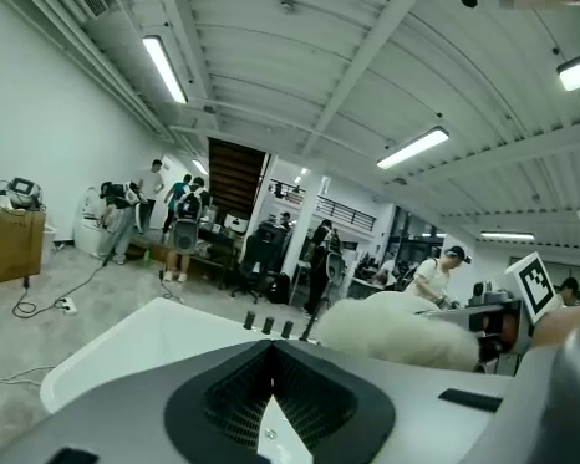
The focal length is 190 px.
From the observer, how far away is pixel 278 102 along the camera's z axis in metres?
2.402

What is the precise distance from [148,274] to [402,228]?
19.257ft

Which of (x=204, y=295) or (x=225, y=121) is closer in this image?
(x=204, y=295)

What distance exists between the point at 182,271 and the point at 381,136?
347.0 centimetres

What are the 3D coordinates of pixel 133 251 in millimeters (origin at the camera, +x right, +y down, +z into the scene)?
(-2605, 284, 2526)

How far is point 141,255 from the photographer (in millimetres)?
2629

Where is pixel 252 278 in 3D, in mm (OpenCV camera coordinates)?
(-549, 671, 2642)

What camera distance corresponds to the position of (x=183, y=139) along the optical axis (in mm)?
3483

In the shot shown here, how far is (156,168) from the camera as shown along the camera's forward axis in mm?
3437

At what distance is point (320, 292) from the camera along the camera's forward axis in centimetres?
277.9

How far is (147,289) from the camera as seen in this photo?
177.4cm

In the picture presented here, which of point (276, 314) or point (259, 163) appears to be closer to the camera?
point (276, 314)

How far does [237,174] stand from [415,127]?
11.468 ft

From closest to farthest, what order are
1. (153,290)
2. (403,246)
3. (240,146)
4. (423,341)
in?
(423,341) < (153,290) < (240,146) < (403,246)

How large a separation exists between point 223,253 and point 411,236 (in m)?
4.873

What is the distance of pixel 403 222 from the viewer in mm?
4951

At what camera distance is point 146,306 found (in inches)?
25.67

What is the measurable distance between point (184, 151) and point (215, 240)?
2.970m

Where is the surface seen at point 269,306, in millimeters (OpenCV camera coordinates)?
(-303, 1146, 2726)

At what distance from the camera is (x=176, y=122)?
122.16 inches

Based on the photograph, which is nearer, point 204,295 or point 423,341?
point 423,341

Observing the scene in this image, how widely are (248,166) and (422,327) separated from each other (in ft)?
14.134

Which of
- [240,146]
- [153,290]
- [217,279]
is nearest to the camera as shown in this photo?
[153,290]
